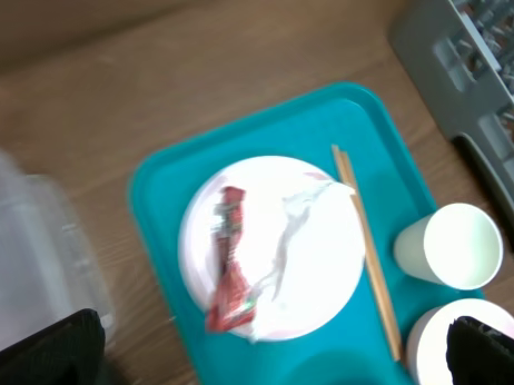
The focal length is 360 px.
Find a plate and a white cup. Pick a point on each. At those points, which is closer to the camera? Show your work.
Plate: at (272, 177), depth ~ 39.5 cm
White cup: at (450, 245), depth ~ 33.3 cm
Depths: 33.3 < 39.5
Closer to the camera: white cup
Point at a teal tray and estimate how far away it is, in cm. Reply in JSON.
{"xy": [316, 366], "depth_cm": 37.1}
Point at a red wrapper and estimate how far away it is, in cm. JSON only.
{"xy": [233, 311], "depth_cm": 33.7}
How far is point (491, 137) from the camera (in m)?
0.383
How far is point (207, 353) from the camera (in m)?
0.362
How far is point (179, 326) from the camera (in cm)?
35.7
